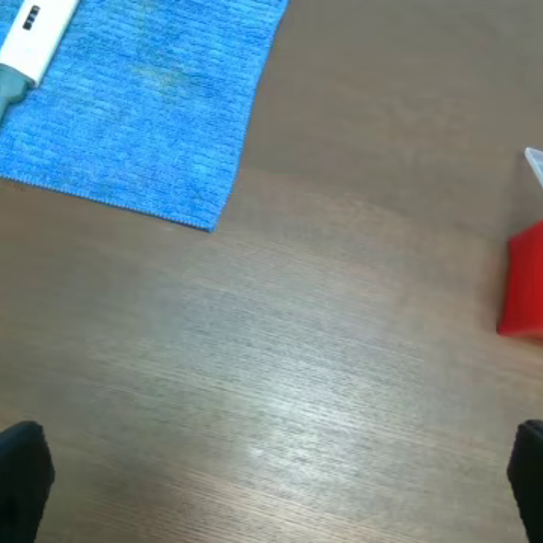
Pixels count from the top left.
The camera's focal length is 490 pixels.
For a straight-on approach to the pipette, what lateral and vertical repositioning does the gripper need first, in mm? 185 left and 76 up
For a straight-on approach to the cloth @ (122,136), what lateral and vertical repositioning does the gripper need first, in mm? 127 left and 3 up
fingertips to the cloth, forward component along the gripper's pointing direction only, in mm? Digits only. 291
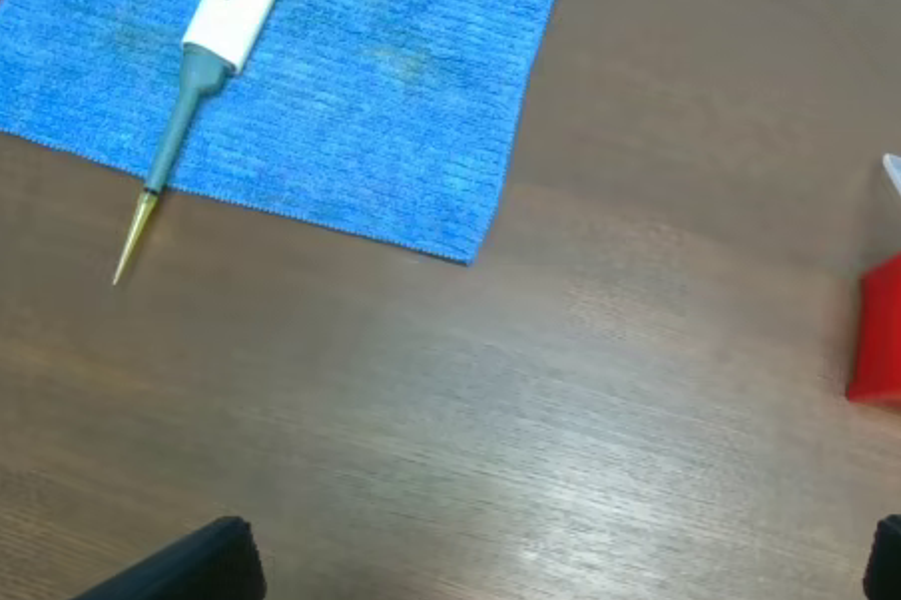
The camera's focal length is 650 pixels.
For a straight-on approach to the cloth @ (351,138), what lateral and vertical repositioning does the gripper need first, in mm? 129 left and 4 up
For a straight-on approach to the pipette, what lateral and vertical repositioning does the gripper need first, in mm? 187 left and 73 up
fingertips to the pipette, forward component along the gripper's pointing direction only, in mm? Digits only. 318
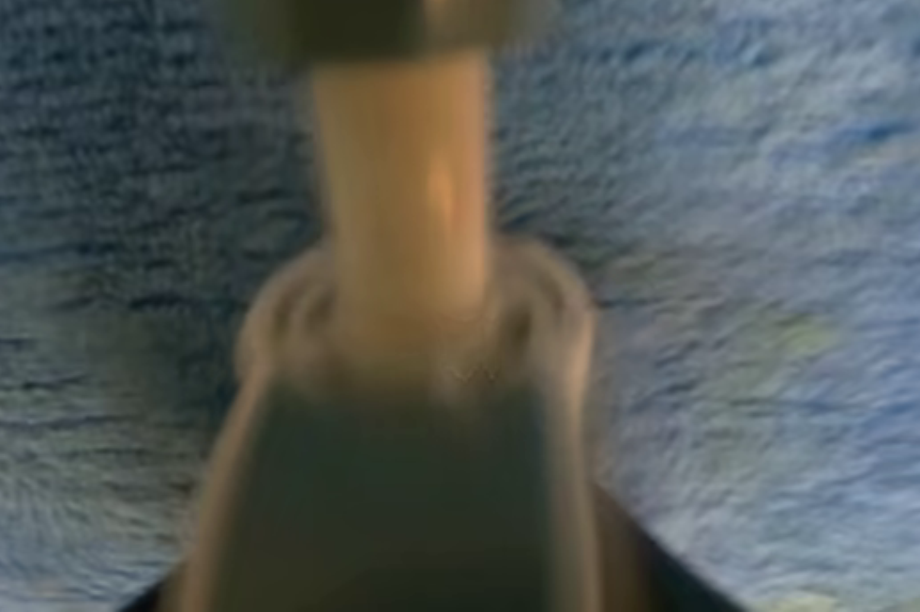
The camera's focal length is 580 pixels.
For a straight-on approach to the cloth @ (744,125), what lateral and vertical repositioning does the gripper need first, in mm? 35 right and 64 up
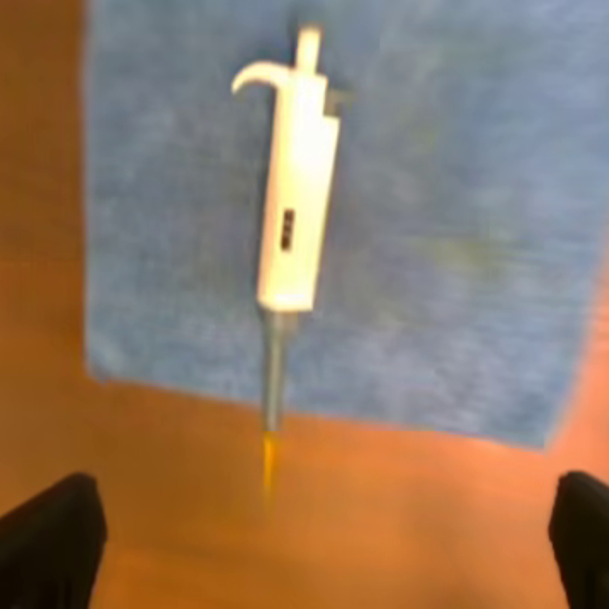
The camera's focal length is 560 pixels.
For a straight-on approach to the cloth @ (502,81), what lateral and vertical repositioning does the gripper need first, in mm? 82 right and 49 up
